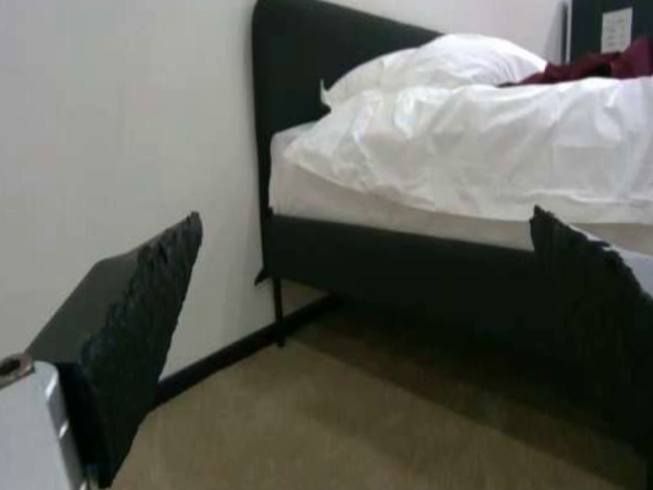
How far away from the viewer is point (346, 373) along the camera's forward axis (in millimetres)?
1155

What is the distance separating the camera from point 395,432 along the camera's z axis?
36.35 inches

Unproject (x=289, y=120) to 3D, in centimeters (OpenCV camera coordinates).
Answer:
(-11.4, -29.5, 128.1)

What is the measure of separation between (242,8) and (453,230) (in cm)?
78.7

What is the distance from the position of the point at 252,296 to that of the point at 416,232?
595 mm

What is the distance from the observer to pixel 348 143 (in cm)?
99.5

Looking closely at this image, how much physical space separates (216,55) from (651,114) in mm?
990

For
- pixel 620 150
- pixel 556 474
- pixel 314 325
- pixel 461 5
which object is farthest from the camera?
pixel 461 5

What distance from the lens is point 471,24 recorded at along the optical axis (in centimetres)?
223.4

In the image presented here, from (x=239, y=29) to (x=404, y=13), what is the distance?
88.0cm

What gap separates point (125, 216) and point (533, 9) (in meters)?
3.109

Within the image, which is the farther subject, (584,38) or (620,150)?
(584,38)

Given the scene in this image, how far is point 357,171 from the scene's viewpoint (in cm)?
97.5

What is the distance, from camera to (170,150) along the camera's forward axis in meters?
1.063

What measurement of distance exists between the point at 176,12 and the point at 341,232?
0.598 m

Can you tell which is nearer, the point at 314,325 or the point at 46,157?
the point at 46,157

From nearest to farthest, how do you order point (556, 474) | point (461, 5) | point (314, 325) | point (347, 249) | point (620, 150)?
point (620, 150) < point (556, 474) < point (347, 249) < point (314, 325) < point (461, 5)

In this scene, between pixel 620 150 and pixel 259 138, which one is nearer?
pixel 620 150

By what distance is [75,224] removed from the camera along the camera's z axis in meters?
0.919

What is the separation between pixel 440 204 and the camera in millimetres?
832

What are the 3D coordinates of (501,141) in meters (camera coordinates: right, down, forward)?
(0.324, -0.144, 0.744)

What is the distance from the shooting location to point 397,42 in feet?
5.350

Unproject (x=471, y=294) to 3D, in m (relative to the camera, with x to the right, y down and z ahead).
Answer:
(0.300, 0.076, 0.838)
